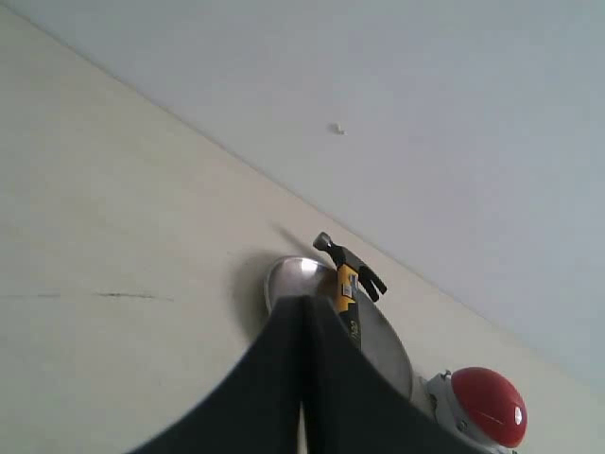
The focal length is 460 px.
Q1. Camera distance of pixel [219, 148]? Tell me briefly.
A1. Looks like 672 millimeters.

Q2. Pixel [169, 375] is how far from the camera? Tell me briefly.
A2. That's 334 millimeters.

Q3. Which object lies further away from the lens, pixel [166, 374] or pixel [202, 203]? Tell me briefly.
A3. That would be pixel [202, 203].

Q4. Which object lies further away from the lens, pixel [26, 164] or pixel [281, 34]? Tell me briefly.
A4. Pixel [281, 34], it's more distant.

